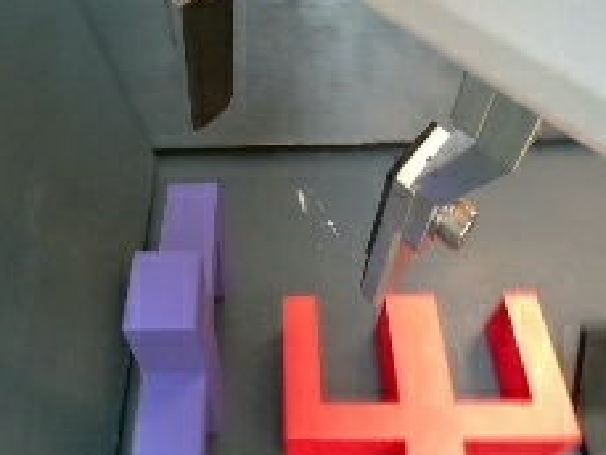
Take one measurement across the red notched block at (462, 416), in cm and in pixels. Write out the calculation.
Real size ≈ 15.4 cm
Edges: (283, 421), (572, 414)
Apparent size = √((572 - 283)² + (421 - 414)²) = 289 px
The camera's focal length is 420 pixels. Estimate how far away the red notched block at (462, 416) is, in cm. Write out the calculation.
Distance = focal length · real size / apparent size = 420 · 15.4 / 289 = 22.4 cm
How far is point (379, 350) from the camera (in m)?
0.269
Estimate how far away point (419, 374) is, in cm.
23.3
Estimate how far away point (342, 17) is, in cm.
33.0
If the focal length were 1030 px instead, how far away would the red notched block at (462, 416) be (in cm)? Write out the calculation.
Distance = focal length · real size / apparent size = 1030 · 15.4 / 289 = 54.9 cm
